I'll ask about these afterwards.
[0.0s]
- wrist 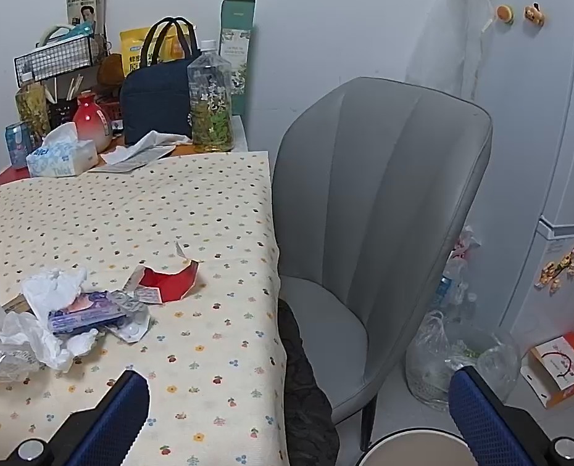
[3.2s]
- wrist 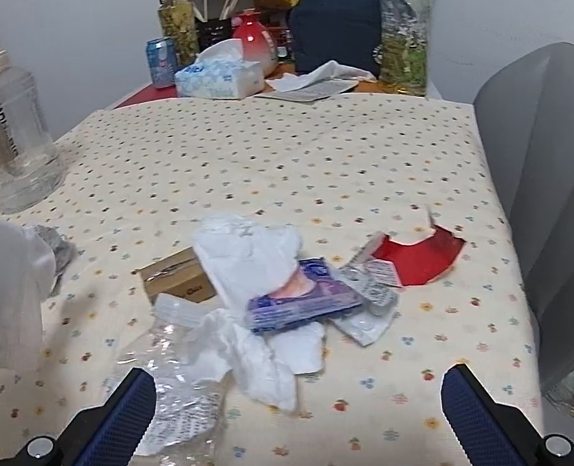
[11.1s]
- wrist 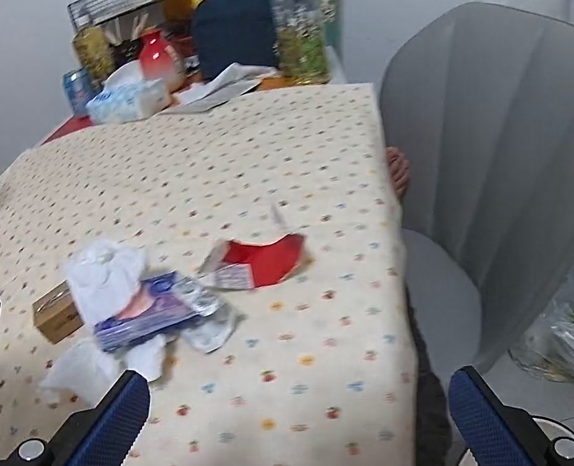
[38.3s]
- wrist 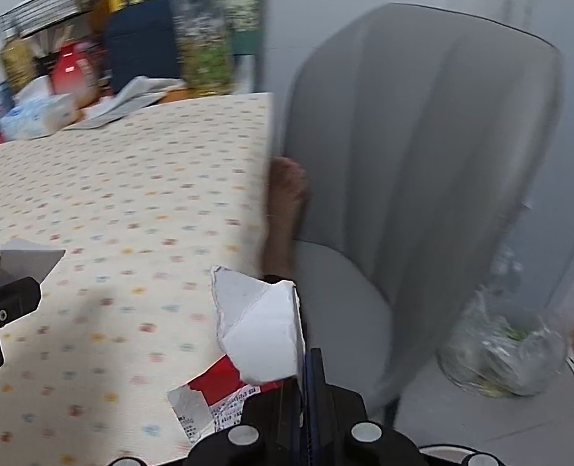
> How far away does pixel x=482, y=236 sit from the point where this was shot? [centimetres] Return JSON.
{"estimate_cm": 34.1}
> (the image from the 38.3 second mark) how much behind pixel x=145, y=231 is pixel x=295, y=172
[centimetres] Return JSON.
{"estimate_cm": 32.8}
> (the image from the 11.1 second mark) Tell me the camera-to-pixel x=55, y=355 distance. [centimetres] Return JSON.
{"estimate_cm": 25.0}
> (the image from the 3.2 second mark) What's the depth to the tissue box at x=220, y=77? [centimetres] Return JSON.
{"estimate_cm": 59.8}
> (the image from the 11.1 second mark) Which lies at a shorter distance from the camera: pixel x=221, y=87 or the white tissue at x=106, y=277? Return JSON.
{"estimate": "white tissue at x=106, y=277"}
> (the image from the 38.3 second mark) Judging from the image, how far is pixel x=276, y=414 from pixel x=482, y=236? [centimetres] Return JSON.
{"estimate_cm": 32.4}
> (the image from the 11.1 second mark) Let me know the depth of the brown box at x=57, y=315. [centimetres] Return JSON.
{"estimate_cm": 25.1}
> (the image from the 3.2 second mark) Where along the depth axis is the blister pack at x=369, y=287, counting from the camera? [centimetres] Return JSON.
{"estimate_cm": 22.7}
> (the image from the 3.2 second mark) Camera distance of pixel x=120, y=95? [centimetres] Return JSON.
{"estimate_cm": 116.1}
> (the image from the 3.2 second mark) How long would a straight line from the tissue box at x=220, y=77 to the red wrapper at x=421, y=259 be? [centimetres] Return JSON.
{"estimate_cm": 47.6}
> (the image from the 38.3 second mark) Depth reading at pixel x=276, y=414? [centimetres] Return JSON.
{"estimate_cm": 8.6}
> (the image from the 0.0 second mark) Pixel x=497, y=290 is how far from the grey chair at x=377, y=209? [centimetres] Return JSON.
{"estimate_cm": 64.8}
